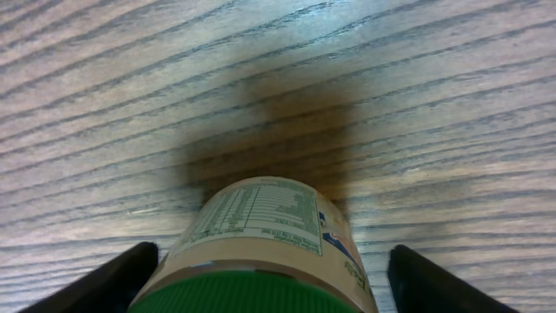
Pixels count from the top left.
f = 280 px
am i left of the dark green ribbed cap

no

